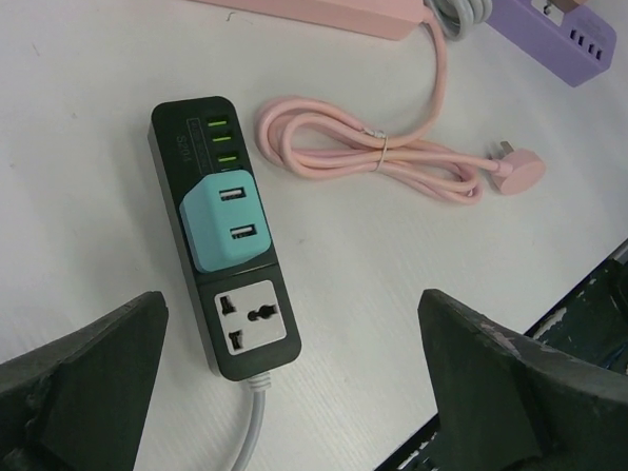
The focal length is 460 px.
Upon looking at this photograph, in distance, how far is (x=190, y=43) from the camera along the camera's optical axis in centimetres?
29.2

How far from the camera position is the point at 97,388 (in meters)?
0.10

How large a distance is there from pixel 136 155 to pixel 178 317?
0.10 metres

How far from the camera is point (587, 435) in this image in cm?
6.5

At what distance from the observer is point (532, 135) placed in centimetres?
39.5

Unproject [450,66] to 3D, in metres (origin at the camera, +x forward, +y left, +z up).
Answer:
(0.373, -0.110, 0.136)

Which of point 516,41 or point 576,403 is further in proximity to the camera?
point 516,41

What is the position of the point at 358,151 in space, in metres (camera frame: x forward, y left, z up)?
(0.314, -0.030, 0.058)

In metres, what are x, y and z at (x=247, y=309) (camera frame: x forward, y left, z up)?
(0.246, 0.036, -0.040)

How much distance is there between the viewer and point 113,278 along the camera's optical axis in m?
0.25

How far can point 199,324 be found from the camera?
257 millimetres

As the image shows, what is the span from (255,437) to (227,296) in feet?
0.28

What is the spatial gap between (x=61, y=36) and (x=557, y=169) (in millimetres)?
389

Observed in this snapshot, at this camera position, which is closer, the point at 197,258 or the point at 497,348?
the point at 497,348

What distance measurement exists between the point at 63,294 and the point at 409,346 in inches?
8.61

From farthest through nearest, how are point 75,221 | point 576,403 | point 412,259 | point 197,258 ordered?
point 412,259
point 75,221
point 197,258
point 576,403

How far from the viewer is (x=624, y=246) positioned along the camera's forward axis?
417 millimetres

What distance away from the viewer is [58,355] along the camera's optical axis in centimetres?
9.0

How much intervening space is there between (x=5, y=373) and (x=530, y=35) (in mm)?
440

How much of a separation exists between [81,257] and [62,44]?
127 millimetres

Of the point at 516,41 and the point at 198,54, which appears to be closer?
the point at 198,54

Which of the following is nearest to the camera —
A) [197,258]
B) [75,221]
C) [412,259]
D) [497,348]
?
[497,348]

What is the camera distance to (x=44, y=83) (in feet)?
0.84
